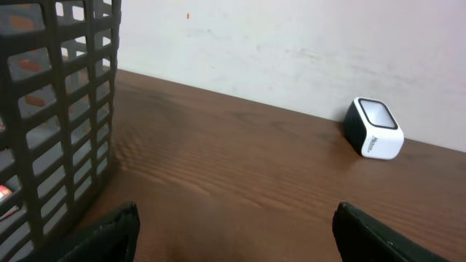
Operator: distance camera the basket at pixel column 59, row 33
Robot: approximately 0.141 m
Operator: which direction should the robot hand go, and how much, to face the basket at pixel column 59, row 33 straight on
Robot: left: 0.105 m, then up: 0.063 m
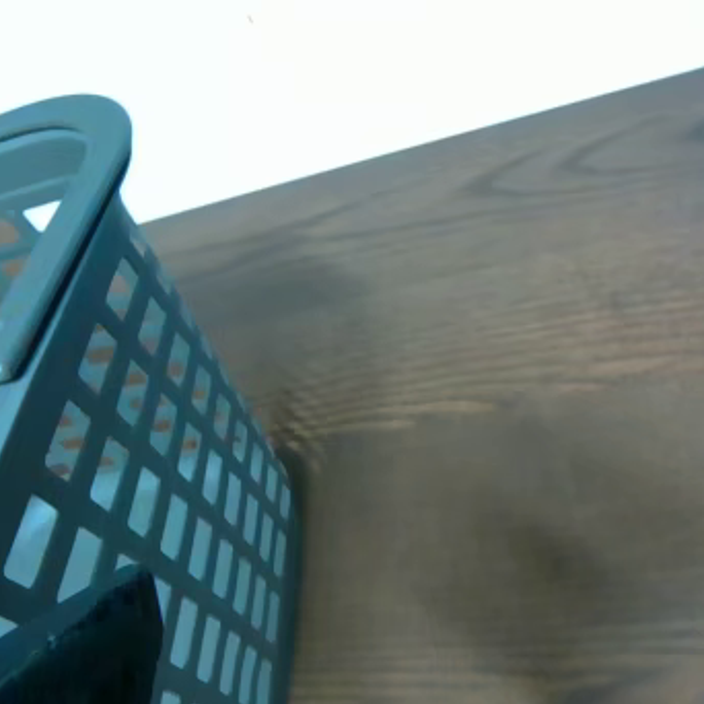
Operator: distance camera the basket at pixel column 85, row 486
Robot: approximately 0.225 m
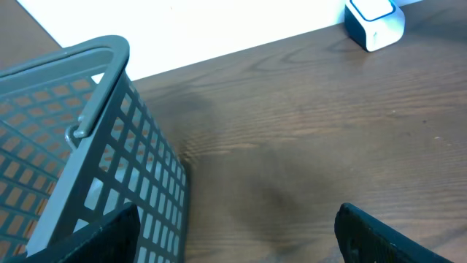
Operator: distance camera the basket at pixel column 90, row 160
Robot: approximately 0.185 m
